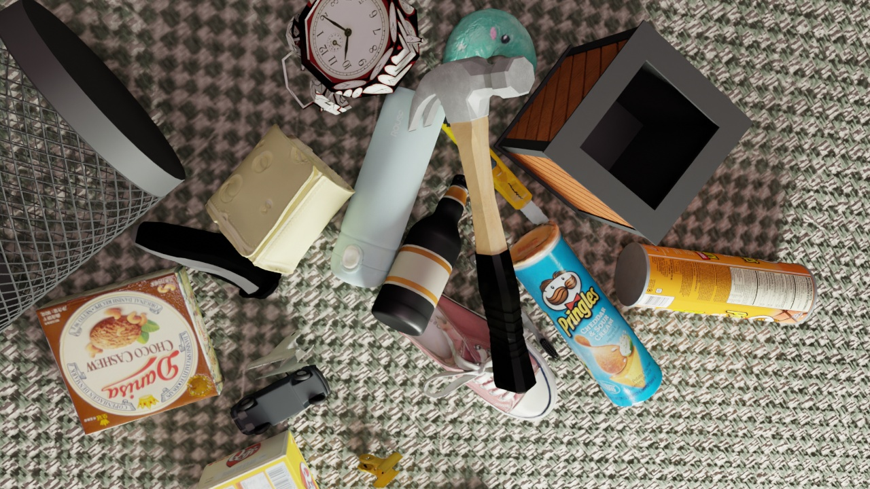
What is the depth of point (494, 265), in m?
0.578
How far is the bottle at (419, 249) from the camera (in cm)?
66.2
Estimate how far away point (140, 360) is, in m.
0.643
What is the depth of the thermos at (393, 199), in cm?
65.6
